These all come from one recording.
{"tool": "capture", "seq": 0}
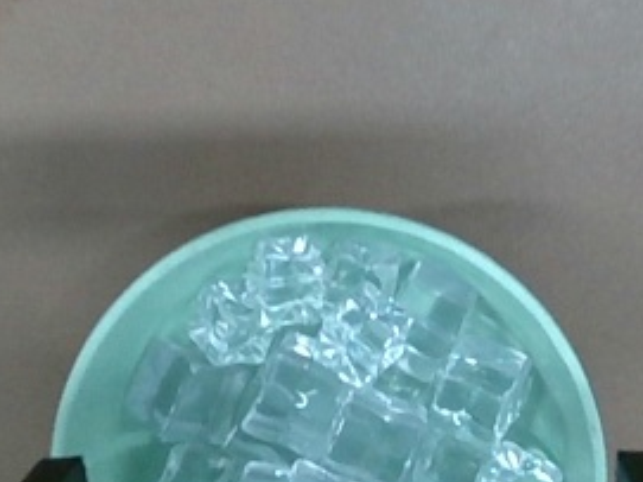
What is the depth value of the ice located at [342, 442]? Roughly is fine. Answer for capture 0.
0.26 m
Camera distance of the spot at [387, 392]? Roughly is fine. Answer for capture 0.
0.26 m
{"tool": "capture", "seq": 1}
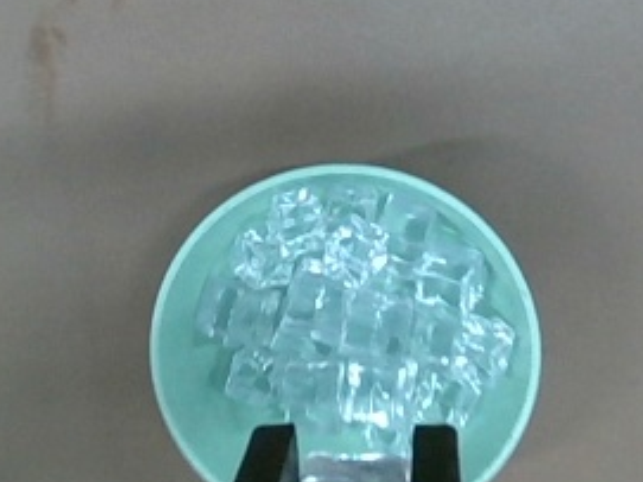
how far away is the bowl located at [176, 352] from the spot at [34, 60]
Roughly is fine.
0.13 m
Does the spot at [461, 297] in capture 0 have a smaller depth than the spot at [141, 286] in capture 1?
yes
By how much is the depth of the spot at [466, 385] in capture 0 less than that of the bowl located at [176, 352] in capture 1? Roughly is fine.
0.09 m
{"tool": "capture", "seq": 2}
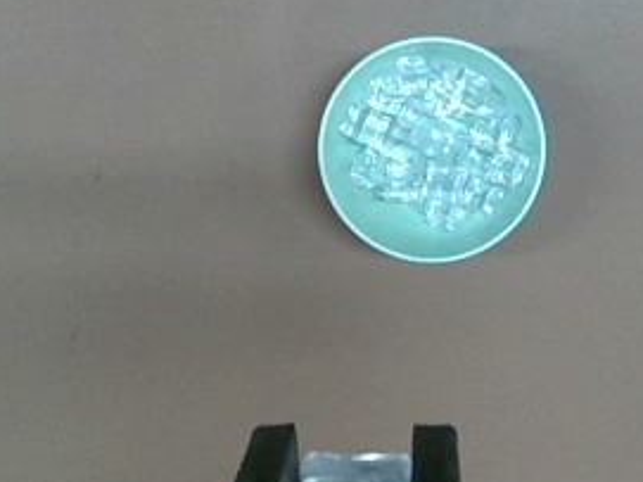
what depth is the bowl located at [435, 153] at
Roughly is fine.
0.57 m
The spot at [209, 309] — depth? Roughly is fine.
0.63 m
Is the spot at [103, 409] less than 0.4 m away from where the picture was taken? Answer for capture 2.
no
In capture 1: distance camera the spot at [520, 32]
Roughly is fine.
0.34 m
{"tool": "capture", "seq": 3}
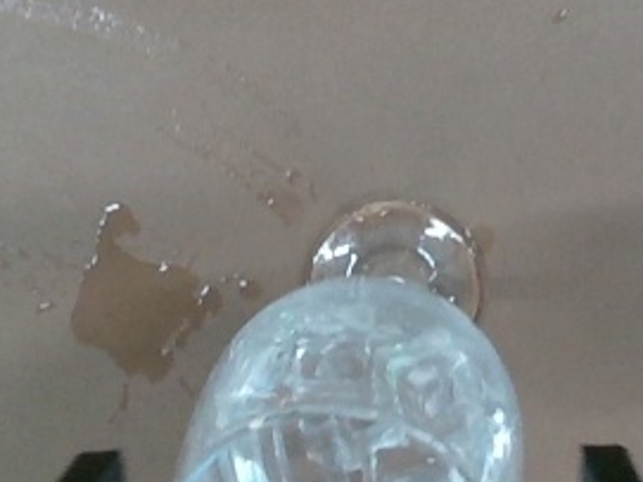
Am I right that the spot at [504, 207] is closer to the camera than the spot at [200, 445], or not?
no
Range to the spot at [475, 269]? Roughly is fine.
0.36 m
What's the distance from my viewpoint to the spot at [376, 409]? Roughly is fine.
0.20 m
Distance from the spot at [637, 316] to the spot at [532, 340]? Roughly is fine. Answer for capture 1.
0.07 m
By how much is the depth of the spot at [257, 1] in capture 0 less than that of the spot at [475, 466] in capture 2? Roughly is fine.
0.37 m
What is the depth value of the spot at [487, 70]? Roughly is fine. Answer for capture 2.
0.54 m
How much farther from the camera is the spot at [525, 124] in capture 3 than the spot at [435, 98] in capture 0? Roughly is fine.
0.08 m
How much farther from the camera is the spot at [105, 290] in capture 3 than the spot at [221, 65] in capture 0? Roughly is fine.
0.11 m
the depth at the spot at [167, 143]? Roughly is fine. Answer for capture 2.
0.61 m
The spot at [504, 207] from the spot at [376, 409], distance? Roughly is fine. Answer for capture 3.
0.17 m
